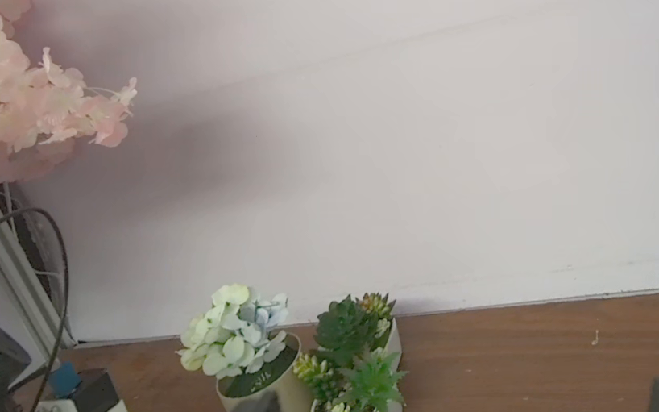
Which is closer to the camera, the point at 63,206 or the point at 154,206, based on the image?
the point at 154,206

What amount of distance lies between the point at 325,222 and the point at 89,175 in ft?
1.121

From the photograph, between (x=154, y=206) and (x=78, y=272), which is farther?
(x=78, y=272)

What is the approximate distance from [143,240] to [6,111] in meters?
0.336

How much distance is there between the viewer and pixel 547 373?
0.505 metres

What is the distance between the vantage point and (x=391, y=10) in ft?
1.749

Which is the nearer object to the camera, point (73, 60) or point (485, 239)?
point (485, 239)

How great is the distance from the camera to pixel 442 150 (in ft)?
1.905

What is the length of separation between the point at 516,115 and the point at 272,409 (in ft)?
1.578

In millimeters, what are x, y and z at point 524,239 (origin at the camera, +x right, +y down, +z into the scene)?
(221, 36, 586)

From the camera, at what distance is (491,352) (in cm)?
56.2

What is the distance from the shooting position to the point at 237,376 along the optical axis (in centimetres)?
56.7

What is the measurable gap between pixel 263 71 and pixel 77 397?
0.336 metres

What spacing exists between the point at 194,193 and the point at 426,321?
13.09 inches

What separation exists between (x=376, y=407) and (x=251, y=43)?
1.224 feet

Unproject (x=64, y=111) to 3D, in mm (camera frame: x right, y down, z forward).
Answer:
(-222, -82, 529)

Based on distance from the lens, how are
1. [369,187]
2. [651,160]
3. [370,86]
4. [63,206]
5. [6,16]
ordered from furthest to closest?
1. [63,206]
2. [6,16]
3. [369,187]
4. [370,86]
5. [651,160]

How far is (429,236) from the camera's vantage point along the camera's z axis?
63.5cm

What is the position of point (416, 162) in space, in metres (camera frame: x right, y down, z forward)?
(0.102, -0.046, 0.600)

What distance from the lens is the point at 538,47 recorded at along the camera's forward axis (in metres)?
0.487

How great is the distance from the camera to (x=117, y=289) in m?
0.894

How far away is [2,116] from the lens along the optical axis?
0.513 meters

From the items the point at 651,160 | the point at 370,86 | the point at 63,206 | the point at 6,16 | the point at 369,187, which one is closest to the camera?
the point at 651,160
